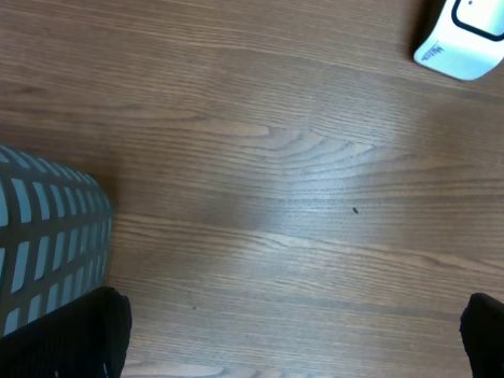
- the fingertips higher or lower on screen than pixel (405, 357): Higher.
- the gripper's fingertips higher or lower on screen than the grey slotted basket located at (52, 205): Lower.
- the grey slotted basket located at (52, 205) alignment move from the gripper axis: 15.3 cm to the left and 3.6 cm down.
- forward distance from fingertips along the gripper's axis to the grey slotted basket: 12.1 cm.
